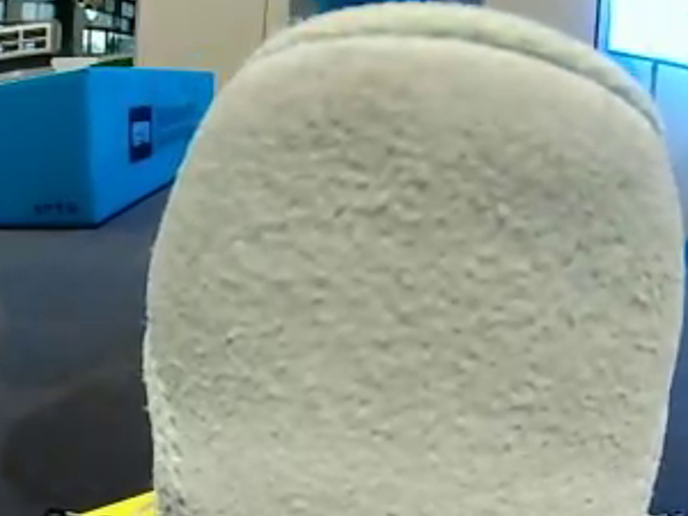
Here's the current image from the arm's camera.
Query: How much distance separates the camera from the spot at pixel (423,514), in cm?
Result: Roughly 4.1 cm from the viewpoint.
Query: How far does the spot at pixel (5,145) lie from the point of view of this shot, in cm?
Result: Close to 36.1 cm.
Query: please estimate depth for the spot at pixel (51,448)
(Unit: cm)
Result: The depth is 14.5 cm.
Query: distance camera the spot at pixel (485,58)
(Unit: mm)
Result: Close to 40 mm.
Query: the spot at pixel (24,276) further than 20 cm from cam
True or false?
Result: true
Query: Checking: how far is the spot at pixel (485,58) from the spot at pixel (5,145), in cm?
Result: My estimate is 46.6 cm.
